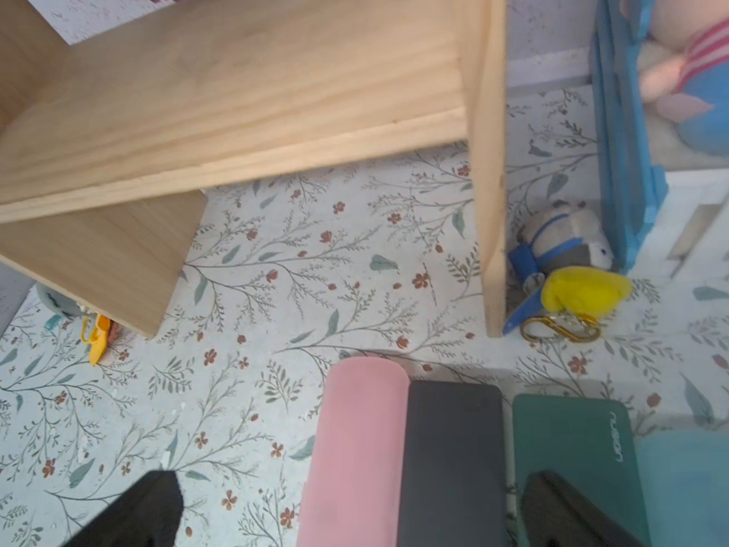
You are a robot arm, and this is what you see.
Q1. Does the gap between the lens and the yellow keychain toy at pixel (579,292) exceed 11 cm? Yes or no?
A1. yes

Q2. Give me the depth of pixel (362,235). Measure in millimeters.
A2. about 411 mm

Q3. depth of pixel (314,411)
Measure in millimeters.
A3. about 333 mm

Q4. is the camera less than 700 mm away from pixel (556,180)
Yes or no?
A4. yes

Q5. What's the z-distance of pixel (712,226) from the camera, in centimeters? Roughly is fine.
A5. about 24 cm

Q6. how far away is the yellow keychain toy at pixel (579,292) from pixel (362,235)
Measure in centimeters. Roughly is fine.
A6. about 22 cm

